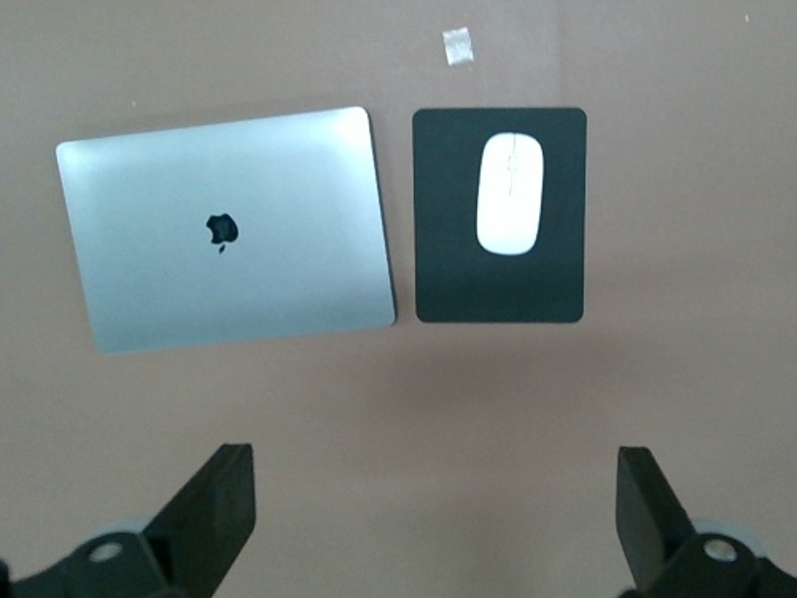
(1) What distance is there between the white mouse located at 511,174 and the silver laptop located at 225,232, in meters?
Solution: About 0.281 meters
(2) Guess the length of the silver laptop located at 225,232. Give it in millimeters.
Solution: About 306 millimeters
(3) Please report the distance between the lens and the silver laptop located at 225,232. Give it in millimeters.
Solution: About 594 millimeters
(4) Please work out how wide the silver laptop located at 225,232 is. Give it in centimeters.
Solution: About 21.1 centimeters
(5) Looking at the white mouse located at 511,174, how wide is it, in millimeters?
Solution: About 59 millimeters
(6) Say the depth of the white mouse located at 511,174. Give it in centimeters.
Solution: About 58.3 centimeters
